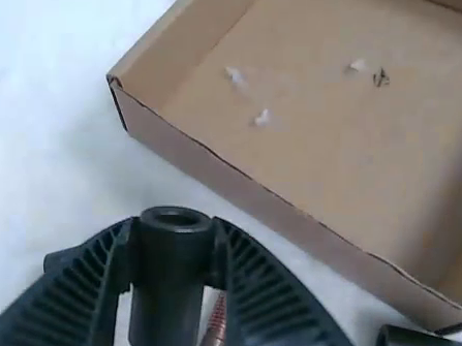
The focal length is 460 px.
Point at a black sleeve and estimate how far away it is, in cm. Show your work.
Location: (166, 288)
Edges: (133, 281), (204, 285)
Size in pixels = sqrt((204 - 133)^2 + (285 - 281)^2) = 71 px
Real size ≈ 1.8 cm
Distance from the camera = focal length * real size / size in pixels = 460 * 1.8 / 71 = 11.7 cm
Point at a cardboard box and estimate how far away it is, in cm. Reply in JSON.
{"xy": [277, 203], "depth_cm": 16.4}
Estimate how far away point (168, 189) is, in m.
0.209
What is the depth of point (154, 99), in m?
0.210
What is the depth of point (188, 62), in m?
0.219
